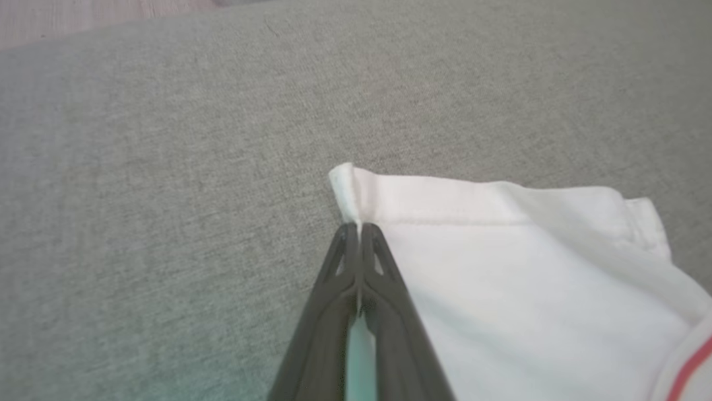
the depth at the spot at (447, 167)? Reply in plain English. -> 133 mm from the camera.
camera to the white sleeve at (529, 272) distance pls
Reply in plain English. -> Its depth is about 115 mm.
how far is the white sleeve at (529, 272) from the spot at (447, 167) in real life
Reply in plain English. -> roughly 50 mm
